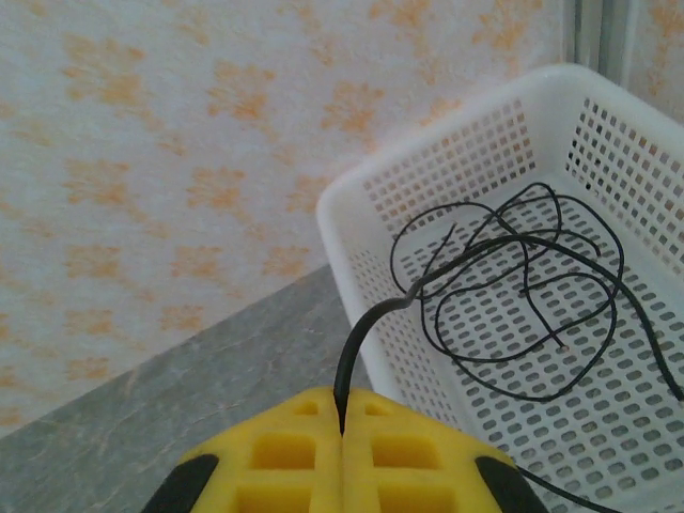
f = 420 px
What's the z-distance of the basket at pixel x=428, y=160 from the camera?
40.0 centimetres.
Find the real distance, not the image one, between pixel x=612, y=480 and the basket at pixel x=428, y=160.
28.9 centimetres.
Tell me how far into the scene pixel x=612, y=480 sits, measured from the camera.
27.9 centimetres.
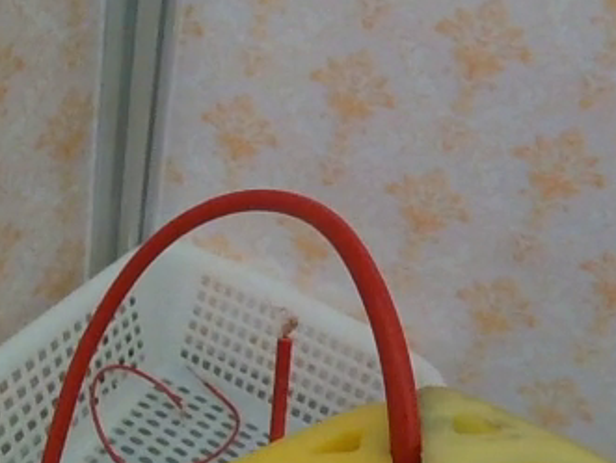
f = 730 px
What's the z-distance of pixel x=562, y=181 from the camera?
45.3 centimetres.
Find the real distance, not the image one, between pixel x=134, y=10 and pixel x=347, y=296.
25.6 centimetres.
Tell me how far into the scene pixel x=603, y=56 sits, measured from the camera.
40.2 centimetres.
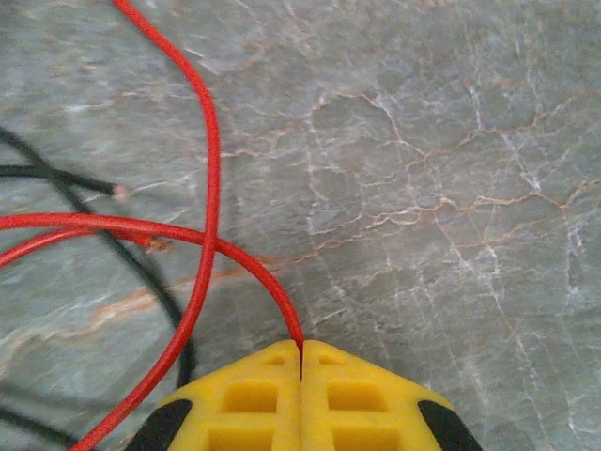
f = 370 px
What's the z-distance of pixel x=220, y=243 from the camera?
9.7 centimetres.
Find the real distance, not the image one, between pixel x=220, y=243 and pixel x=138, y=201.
2.7 centimetres.
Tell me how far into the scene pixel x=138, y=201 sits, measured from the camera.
10.1 centimetres.
